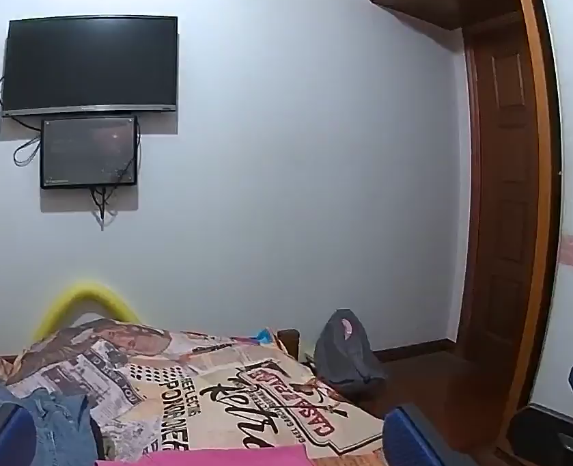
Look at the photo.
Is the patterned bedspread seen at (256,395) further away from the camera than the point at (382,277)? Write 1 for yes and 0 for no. 0
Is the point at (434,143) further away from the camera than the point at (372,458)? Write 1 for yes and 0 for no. 1
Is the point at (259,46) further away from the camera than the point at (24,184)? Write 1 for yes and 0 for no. 1
